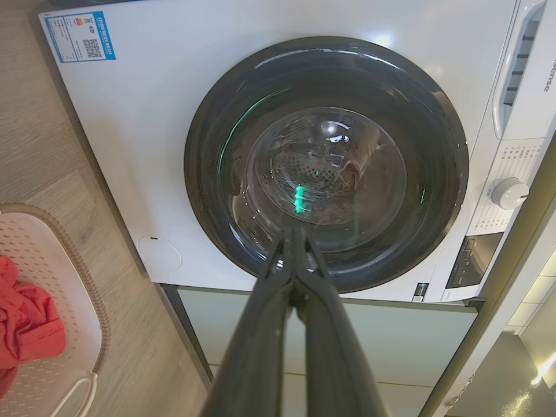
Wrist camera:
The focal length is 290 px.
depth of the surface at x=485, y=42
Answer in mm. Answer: 331 mm.
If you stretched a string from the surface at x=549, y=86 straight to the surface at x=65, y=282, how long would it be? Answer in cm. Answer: 73.3 cm.
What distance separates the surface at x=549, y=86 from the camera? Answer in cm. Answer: 34.0 cm.
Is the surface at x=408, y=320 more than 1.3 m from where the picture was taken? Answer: No.
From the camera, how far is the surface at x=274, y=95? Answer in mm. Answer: 422 mm.
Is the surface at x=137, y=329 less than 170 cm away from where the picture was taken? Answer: Yes.
